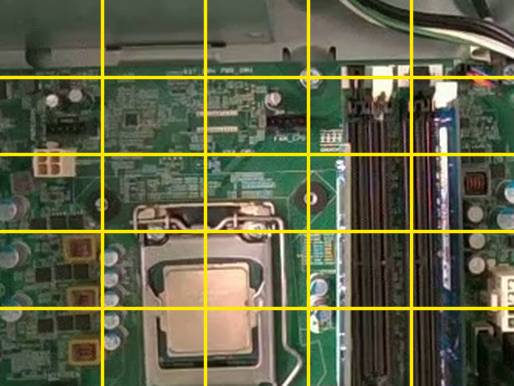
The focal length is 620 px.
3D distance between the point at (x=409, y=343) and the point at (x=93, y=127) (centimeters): 13.7
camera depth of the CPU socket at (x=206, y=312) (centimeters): 22.1
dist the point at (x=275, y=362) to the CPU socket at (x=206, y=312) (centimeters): 3.0
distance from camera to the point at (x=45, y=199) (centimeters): 22.8
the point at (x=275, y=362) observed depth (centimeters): 22.2
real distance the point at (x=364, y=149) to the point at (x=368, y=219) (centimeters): 2.5
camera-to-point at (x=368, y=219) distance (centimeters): 21.6
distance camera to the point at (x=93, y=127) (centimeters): 22.6
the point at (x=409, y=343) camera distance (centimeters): 21.6
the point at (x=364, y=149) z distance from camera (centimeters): 21.5
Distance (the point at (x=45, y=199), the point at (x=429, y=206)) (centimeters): 13.7
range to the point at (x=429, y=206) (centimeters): 21.2
